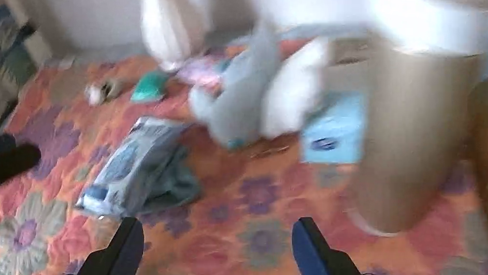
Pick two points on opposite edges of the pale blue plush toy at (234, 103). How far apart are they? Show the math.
Actual size: about 9.3 cm
Edge pixels: (208, 129), (280, 59)
Size in pixels = sqrt((280 - 208)^2 + (129 - 59)^2) = 100 px
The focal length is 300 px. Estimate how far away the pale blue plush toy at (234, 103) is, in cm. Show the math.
Distance = focal length * actual size / size in pixels = 300 * 9.3 / 100 = 27.9 cm
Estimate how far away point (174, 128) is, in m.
0.301
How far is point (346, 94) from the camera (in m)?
0.244
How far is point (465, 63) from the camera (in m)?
0.080
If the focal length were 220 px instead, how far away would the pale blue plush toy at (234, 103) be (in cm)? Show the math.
Distance = focal length * actual size / size in pixels = 220 * 9.3 / 100 = 20.5 cm
